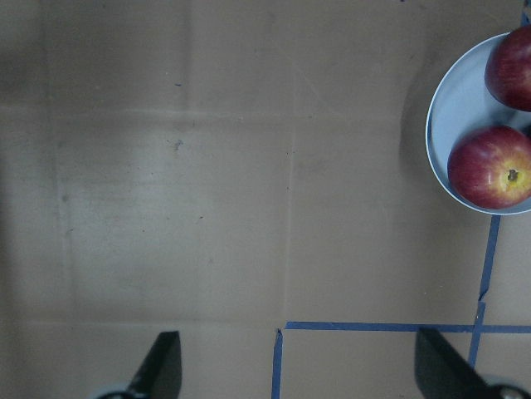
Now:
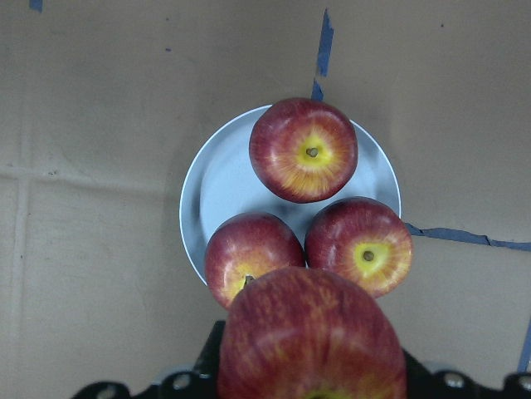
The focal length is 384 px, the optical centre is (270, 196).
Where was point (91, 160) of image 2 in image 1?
[342, 102]
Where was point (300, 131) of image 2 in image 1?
out of view
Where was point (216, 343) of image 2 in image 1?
on the gripper
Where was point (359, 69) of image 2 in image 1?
out of view
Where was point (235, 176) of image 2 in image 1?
[460, 100]
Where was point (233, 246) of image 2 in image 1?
[497, 148]
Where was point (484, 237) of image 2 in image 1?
out of view
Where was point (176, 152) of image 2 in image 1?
[410, 86]
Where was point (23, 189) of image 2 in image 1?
[289, 132]
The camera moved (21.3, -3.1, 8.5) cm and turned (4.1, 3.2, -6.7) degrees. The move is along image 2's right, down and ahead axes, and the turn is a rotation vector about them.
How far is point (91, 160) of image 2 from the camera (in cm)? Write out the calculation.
Same point in image 1: (342, 102)
Lens distortion: small
Without the rotation = (342, 102) rotated by (-4.1, -3.2, 6.7) degrees = (328, 139)
Parallax in x = 328 - 91 = 237 px
Pixels from centre = 328 - 270 = 58 px
Depth = (focal length * move right - pixels from centre * move ahead) / parallax = (384 * 21.3 - 58 * 8.5) / 237 = (8179.2 - 493) / 237 = 7686.2 / 237 = 32.4 cm
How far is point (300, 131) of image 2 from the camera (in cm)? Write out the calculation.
Same point in image 1: out of view, so can't triangulate
Estimated depth ≈ 25.6 cm
